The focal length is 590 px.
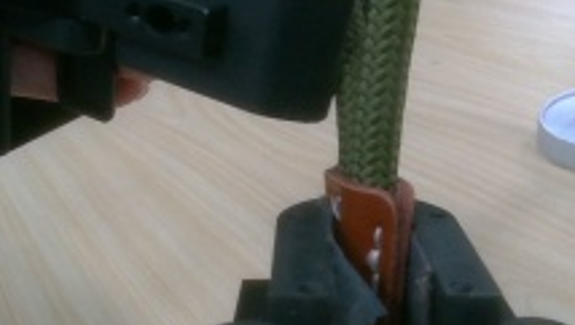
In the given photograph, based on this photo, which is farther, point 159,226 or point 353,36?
point 159,226

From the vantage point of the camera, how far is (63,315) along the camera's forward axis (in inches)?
11.44

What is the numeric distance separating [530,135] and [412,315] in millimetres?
271

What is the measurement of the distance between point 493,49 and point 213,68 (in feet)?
1.180

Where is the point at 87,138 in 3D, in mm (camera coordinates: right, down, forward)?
(-150, -17, 447)

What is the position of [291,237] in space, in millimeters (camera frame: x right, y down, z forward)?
(1, 11, 86)

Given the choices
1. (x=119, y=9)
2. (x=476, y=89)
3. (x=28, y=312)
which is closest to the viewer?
(x=119, y=9)

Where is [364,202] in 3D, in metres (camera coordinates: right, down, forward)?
(0.011, 0.006, 0.083)

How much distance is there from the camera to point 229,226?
0.319 m

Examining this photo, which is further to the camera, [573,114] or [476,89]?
[476,89]

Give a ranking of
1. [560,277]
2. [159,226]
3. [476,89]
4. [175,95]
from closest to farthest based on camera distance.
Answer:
1. [560,277]
2. [159,226]
3. [476,89]
4. [175,95]

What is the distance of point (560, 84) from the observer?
360 millimetres

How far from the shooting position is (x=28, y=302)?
1.005ft

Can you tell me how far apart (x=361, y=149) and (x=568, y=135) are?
248 millimetres

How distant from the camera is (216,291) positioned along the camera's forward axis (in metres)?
0.279

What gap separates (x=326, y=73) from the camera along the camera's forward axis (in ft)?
0.275

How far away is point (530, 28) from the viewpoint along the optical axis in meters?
0.429

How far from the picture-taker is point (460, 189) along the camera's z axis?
299mm

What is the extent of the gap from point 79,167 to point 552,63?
32.7 cm

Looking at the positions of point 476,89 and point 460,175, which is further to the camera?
point 476,89

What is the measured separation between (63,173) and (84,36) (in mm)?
329

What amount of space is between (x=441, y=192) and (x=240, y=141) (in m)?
0.147

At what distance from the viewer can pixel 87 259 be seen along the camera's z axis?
324 mm
